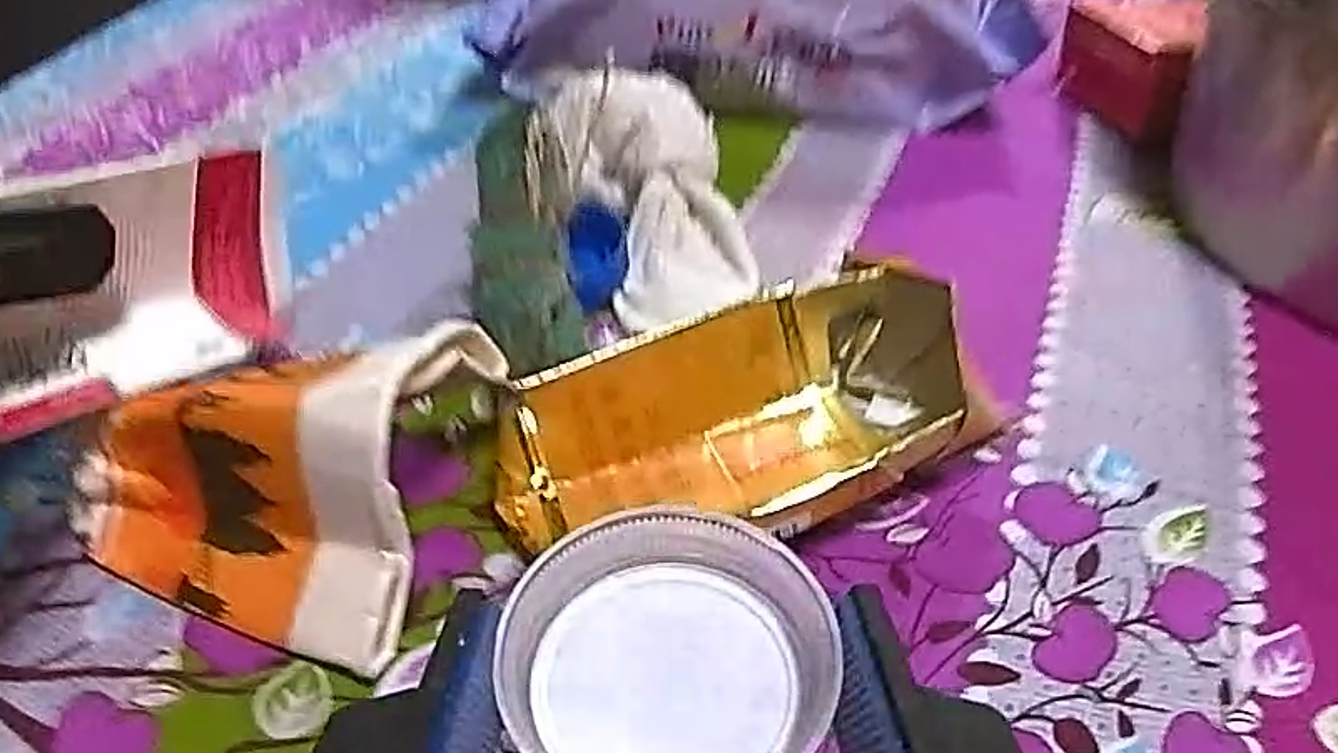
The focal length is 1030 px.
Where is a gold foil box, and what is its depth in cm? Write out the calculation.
Position in the image: (775, 409)
Endpoints: (495, 510), (960, 352)
Size in pixels = sqrt((960 - 495)**2 + (510 - 352)**2) = 491 px
Physical size ~ 10.0 cm
Depth = focal length * physical size / size in pixels = 1030 * 10.0 / 491 = 21.0 cm
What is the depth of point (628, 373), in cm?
20.2
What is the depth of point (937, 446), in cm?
19.9
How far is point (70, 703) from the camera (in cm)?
16.9
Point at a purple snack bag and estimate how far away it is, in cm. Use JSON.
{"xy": [767, 10], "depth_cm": 32.9}
